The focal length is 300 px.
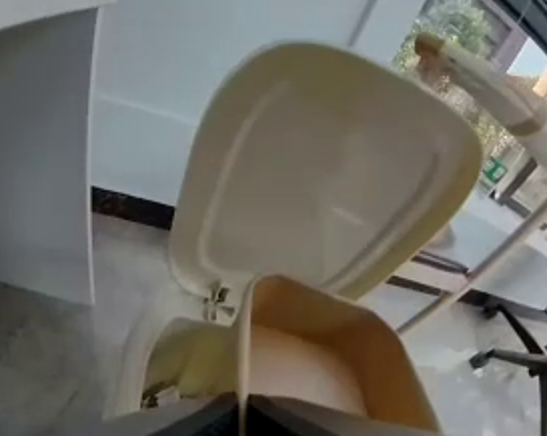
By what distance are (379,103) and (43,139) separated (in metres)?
0.402

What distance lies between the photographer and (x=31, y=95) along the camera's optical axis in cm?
29.3

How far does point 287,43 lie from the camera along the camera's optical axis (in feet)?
0.420

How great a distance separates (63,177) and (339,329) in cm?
41.5

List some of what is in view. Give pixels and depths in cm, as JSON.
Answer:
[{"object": "lid", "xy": [329, 169], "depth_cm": 19.0}, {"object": "container", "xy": [323, 353], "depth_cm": 18.1}]

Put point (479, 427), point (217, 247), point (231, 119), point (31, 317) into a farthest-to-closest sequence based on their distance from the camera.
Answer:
point (479, 427)
point (31, 317)
point (217, 247)
point (231, 119)

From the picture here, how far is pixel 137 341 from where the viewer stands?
8.71 inches

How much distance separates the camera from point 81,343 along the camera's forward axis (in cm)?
54.0

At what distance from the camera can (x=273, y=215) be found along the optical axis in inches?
8.55

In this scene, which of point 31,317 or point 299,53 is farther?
point 31,317

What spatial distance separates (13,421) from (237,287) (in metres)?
0.559

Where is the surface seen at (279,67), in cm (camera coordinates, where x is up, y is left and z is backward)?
(7.1, -0.4, -13.7)

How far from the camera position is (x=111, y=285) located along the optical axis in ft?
2.188

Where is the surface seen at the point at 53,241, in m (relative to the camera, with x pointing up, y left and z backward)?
(-0.035, 0.392, -0.457)

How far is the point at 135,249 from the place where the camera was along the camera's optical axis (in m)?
0.769

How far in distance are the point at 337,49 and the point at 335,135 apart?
50mm

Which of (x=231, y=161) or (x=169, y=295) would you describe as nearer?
(x=231, y=161)

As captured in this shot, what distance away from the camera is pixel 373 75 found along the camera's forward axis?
140 millimetres
